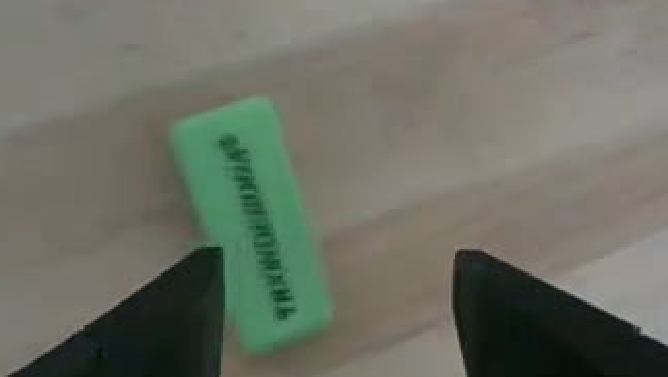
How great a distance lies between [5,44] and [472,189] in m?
0.109

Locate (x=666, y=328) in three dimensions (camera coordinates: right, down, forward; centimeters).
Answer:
(9.2, 3.9, 19.5)

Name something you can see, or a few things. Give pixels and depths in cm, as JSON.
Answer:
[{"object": "table", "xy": [604, 25], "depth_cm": 16.4}, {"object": "green eraser", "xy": [255, 222], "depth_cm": 14.3}]

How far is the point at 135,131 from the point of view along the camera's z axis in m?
0.137

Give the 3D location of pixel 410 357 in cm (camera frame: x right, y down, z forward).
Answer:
(1.9, 4.2, 17.3)

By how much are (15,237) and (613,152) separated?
14.3 centimetres

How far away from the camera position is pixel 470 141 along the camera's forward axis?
0.161 metres

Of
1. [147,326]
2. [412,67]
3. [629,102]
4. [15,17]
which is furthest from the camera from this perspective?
[629,102]

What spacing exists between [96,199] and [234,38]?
0.147ft

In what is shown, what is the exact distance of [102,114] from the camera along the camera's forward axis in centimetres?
13.4

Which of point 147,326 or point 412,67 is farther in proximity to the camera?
point 412,67

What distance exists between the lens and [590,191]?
0.175 meters

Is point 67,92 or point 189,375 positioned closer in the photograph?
point 189,375

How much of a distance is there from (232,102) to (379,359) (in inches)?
2.94

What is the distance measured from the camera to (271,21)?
0.456ft

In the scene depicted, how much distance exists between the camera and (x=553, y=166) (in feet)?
0.557

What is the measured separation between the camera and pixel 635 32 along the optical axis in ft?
0.547

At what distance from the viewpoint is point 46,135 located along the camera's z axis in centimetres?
13.2
